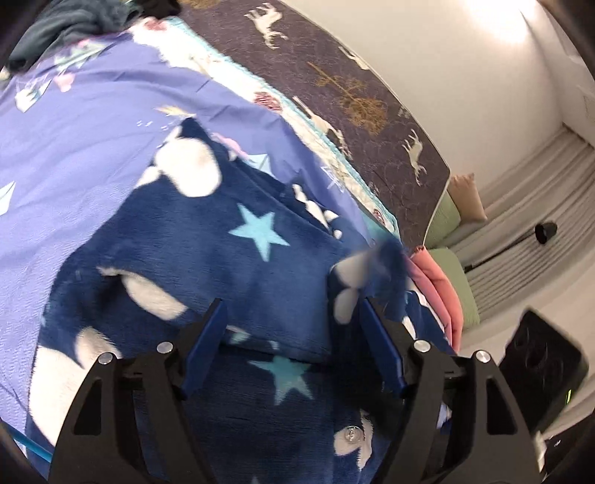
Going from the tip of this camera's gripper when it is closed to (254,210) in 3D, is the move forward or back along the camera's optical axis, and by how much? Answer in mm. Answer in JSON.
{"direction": "forward", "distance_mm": 66}

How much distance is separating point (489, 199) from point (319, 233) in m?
1.764

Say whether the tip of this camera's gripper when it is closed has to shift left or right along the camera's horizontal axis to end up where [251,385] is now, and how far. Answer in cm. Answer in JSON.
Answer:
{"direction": "left", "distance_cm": 2.6}

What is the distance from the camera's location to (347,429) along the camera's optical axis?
134 millimetres

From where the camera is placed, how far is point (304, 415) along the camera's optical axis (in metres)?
0.126

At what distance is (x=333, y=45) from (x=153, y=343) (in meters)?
1.171

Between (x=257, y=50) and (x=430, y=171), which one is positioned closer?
(x=257, y=50)

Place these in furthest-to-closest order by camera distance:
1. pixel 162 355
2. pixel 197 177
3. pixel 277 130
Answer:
pixel 277 130 > pixel 197 177 > pixel 162 355

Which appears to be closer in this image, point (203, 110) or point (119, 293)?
point (119, 293)

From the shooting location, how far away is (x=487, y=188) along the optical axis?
123.3 cm

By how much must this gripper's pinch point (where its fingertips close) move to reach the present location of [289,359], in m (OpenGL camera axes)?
(-0.004, -0.051, -0.020)

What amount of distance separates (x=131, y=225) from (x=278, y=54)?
3.042ft

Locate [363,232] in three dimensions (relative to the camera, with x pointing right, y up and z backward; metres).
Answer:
(0.153, 0.021, -0.493)

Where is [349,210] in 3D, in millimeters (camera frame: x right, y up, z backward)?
(118, 67, -487)

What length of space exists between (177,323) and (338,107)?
0.958m

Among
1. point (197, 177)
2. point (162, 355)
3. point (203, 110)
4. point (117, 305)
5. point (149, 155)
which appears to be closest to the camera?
point (162, 355)

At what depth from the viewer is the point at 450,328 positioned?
1.248 feet

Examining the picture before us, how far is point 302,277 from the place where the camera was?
0.187 m

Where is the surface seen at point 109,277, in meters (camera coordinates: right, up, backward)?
(-0.096, -0.019, -0.089)

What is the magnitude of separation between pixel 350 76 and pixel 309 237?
963 millimetres

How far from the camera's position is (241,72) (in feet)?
1.775

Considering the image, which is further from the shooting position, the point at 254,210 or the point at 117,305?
the point at 254,210

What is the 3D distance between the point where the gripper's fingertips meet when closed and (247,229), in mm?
75

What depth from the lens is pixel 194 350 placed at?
0.071 metres

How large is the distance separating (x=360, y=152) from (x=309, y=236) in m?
0.761

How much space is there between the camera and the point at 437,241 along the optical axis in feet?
4.355

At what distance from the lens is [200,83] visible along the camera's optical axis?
1.376 feet
